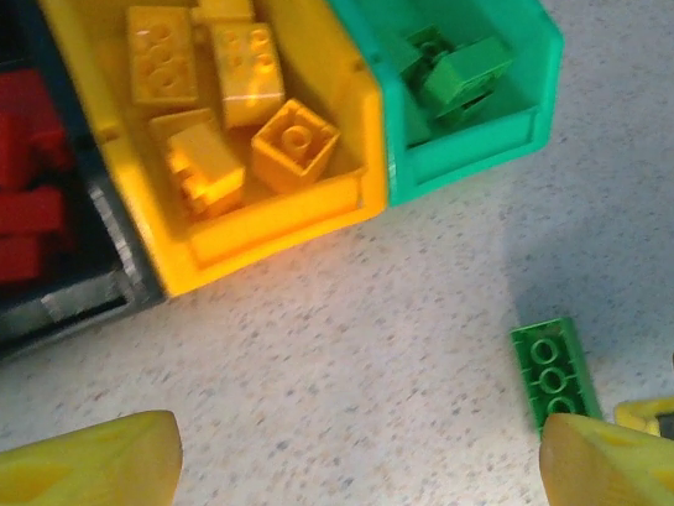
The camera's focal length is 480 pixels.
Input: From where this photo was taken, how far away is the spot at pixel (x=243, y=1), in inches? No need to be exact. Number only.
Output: 11
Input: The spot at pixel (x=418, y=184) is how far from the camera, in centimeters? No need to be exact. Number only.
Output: 26
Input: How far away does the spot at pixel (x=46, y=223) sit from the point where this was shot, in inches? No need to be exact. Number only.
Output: 9
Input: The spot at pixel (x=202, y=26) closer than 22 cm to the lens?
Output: no
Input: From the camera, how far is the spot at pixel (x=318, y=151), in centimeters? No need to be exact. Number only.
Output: 25
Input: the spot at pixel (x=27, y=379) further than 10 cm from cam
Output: yes
